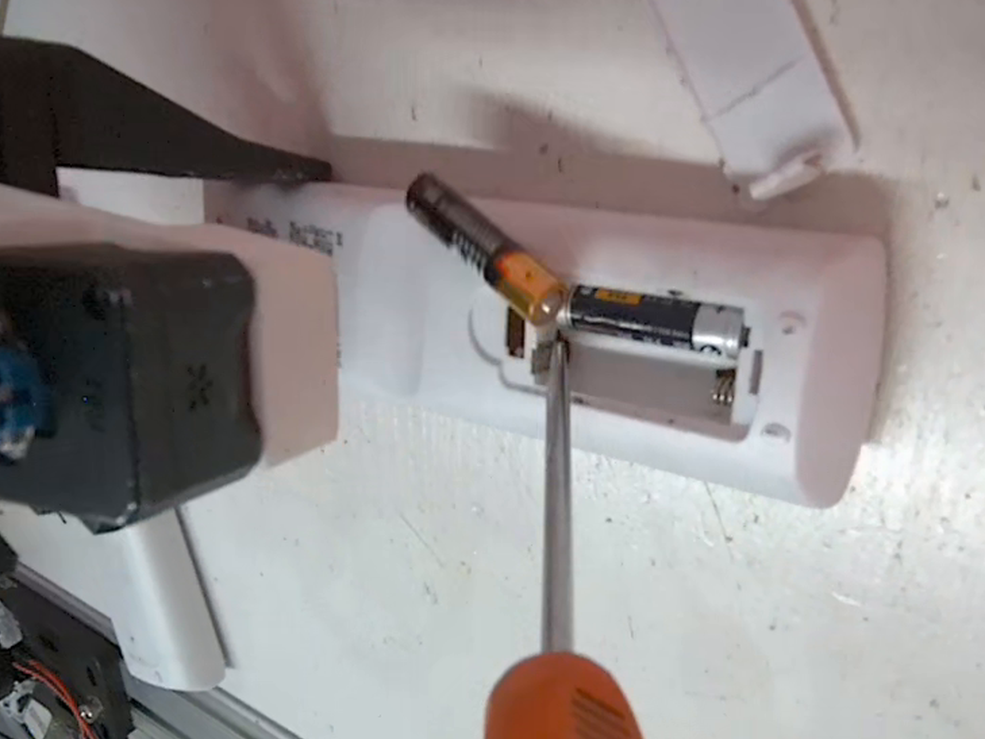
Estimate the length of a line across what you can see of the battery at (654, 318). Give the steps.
Actual size ≈ 3.8 cm
Edges: (570, 303), (748, 335)
Apparent size = √((748 − 570)² + (335 − 303)²) = 181 px
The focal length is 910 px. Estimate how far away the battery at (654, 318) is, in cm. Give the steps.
Depth = focal length × actual size / apparent size = 910 × 3.8 / 181 = 19.1 cm
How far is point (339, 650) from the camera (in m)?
0.331
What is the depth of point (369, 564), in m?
0.302
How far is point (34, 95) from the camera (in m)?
0.172
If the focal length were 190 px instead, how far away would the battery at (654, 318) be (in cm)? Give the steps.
Depth = focal length × actual size / apparent size = 190 × 3.8 / 181 = 4.0 cm
